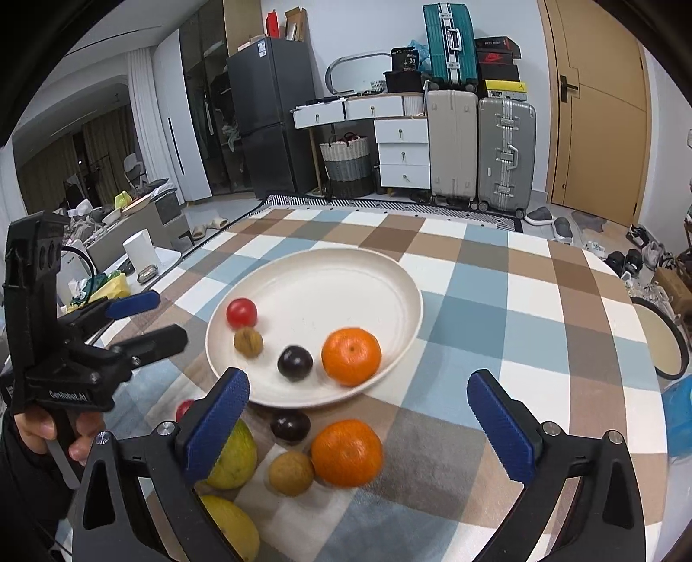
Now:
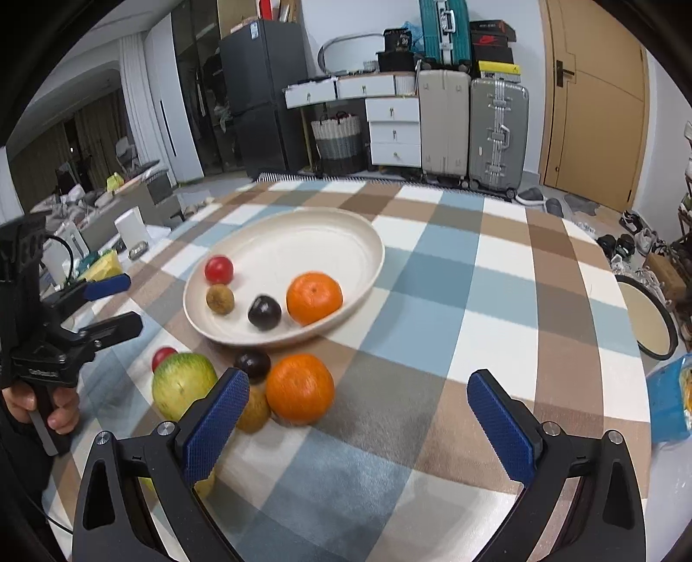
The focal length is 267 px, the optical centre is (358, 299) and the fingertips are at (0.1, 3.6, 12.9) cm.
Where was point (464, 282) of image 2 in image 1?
[499, 328]
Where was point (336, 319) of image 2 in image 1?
[379, 379]
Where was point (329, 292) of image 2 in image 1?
[368, 349]
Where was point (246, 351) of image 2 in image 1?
[284, 413]
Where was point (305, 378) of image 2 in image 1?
[356, 449]
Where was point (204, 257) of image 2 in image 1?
[224, 296]
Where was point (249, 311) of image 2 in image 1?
[278, 360]
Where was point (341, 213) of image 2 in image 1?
[369, 252]
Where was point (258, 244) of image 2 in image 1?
[283, 284]
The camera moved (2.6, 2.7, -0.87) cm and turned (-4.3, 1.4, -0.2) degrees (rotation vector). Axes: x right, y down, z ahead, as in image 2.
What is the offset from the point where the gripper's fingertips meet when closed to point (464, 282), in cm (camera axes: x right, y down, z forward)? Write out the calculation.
In image 1: (499, 328)
Lens distortion: too large to triangulate
Depth ≈ 23.9 cm
Right of the camera ≈ 10.1 cm
Down from the camera ≈ -1.7 cm
Offset = (right, down, depth) − fingertips = (10.1, -1.7, 23.9) − (0.1, 3.6, 12.9) = (10.0, -5.3, 11.0) cm
Would closing now pinch that exact spot? no
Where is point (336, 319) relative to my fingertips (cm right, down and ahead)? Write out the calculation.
In image 1: (379, 379)
Lens distortion: small
With the camera's turn undone = (379, 379) rotated by (4.3, -1.4, 0.2) degrees = (372, 358)
Parallax in y = 358 − 319 = 39 px
Pixels from centre = 358 − 299 = 59 px
Depth = (focal length × move down − pixels from centre × move ahead) ÷ parallax = (267 × 2.7 − 59 × (-0.87)) ÷ 39 = (720.9 − (-51.33)) ÷ 39 = 772.23 ÷ 39 = 19.8 cm
Right of the camera = (x − centre x) × depth ÷ focal length = (336 − 358) × 19.8 ÷ 267 = -1.6 cm
Down from the camera = (y − centre y) × depth ÷ focal length = (319 − 299) × 19.8 ÷ 267 = 1.5 cm
Offset = (right, down, depth) − fingertips = (-1.6, 1.5, 19.8) − (0.1, 3.6, 12.9) = (-1.7, -2.1, 6.9) cm
Would closing now pinch that exact spot? no
